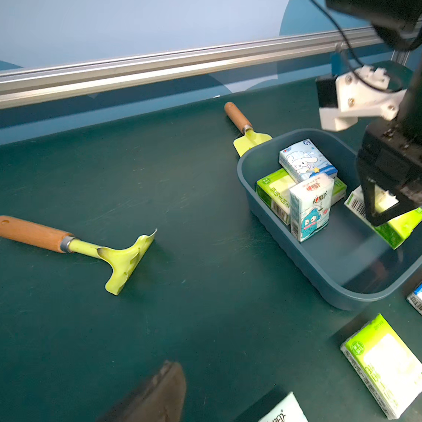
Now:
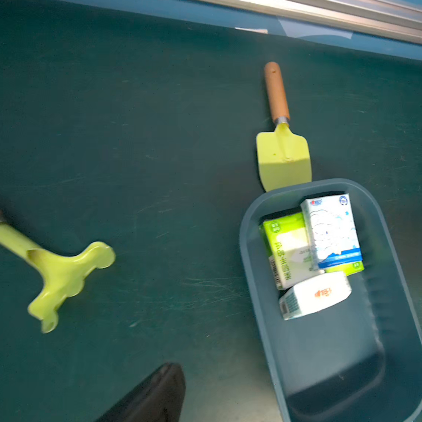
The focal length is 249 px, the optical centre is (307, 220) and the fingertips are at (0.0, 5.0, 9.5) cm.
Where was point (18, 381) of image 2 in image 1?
[108, 343]
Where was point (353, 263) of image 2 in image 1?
[330, 174]
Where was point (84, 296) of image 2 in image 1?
[142, 273]
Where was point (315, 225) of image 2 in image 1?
[292, 162]
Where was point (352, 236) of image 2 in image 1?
[323, 159]
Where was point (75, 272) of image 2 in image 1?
[132, 258]
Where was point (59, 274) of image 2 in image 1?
[121, 262]
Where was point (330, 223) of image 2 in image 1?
[302, 157]
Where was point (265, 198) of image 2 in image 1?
[245, 157]
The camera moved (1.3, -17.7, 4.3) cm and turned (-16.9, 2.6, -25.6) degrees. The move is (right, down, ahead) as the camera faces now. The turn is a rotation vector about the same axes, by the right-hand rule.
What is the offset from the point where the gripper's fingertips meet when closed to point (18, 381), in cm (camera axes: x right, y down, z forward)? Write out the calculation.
Match in image 1: (108, 343)
Lens distortion: small
Without the rotation = (108, 343) rotated by (16.9, -2.6, 25.6) degrees = (81, 170)
Disparity in y = 170 − 381 = -211 px
Pixels from centre = 170 − 220 = -50 px
Depth = (focal length × move down − pixels from centre × move ahead) ÷ disparity = (249 × (-17.7) − (-50) × 4.3) ÷ (-211) = (-4407.3 − (-215)) ÷ (-211) = -4192.3 ÷ (-211) = 19.9 cm
Right of the camera ≈ -23.3 cm
Down from the camera ≈ 12.0 cm
Offset = (right, down, depth) − fingertips = (-23.3, 12.0, 19.9) − (0.0, 5.0, 9.5) = (-23.3, 7.0, 10.4) cm
Would the fingertips close on that exact spot? no
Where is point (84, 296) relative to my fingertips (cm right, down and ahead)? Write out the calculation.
Match in image 1: (142, 273)
Lens distortion: small
Without the rotation = (142, 273) rotated by (16.9, -2.6, 25.6) degrees = (131, 118)
Disparity in y = 118 − 296 = -178 px
Pixels from centre = 118 − 220 = -102 px
Depth = (focal length × move down − pixels from centre × move ahead) ÷ disparity = (249 × (-17.7) − (-102) × 4.3) ÷ (-178) = (-4407.3 − (-438.6)) ÷ (-178) = -3968.7 ÷ (-178) = 22.3 cm
Right of the camera ≈ -20.0 cm
Down from the camera ≈ 6.3 cm
Offset = (right, down, depth) − fingertips = (-20.0, 6.3, 22.3) − (0.0, 5.0, 9.5) = (-20.0, 1.3, 12.8) cm
Would the fingertips close on that exact spot? no
